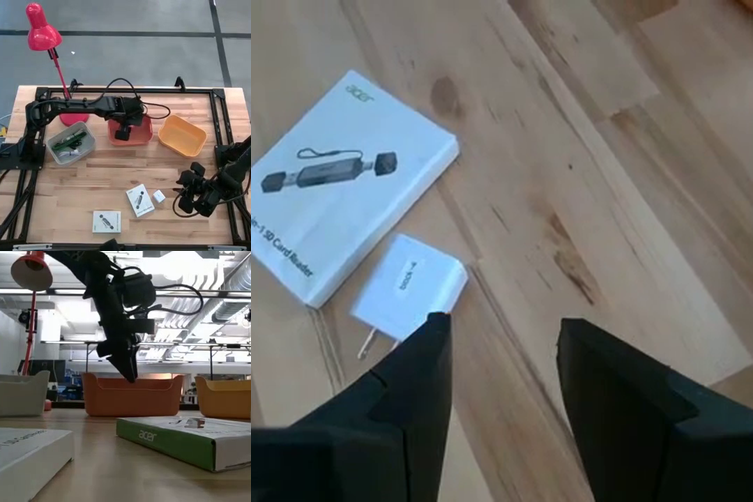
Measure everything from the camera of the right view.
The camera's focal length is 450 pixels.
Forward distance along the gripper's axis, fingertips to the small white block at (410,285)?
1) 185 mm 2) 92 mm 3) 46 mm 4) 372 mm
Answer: 2)
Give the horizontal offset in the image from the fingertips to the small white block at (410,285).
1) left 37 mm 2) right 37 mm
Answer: 1)
